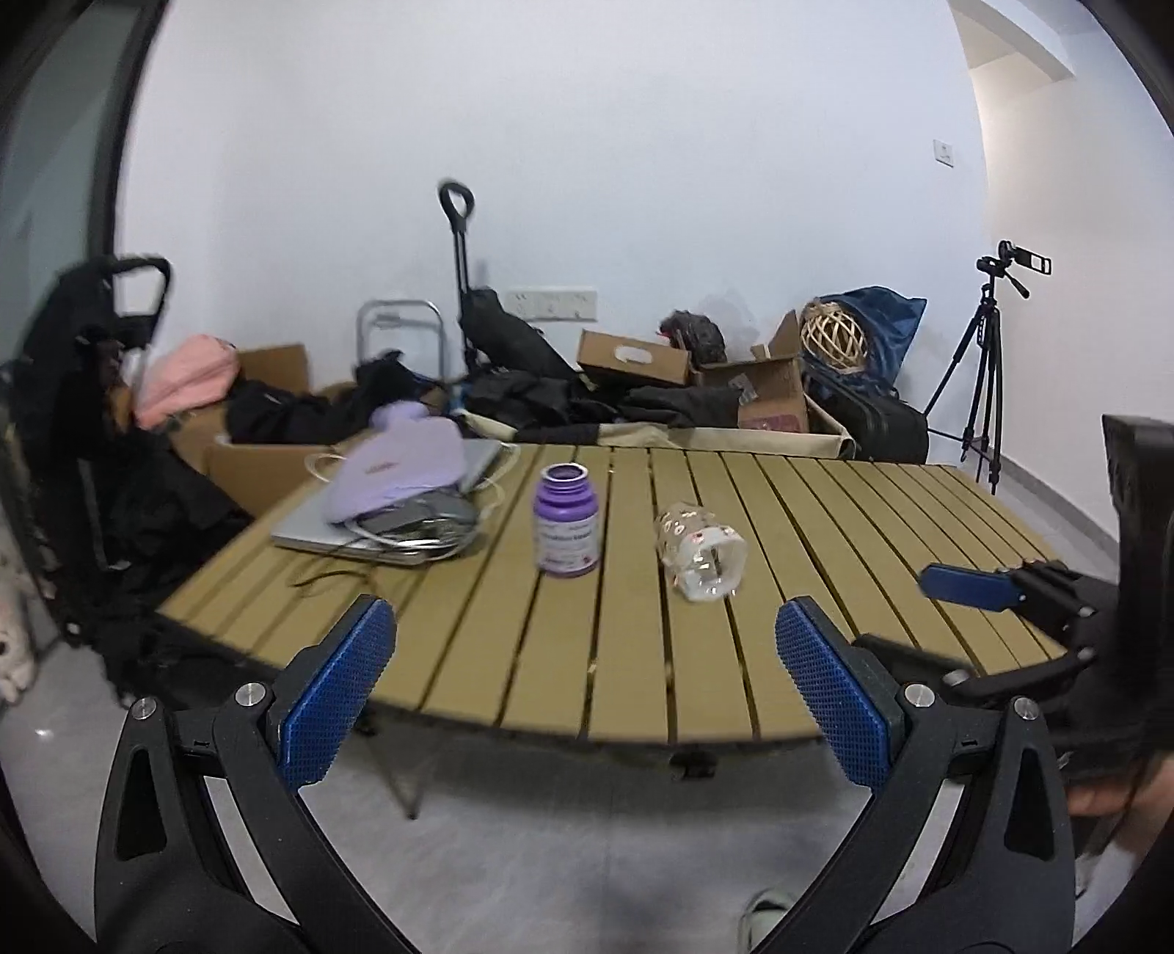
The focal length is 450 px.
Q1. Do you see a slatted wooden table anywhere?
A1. yes

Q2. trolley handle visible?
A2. yes

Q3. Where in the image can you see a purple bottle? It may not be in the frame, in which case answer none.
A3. (566, 523)

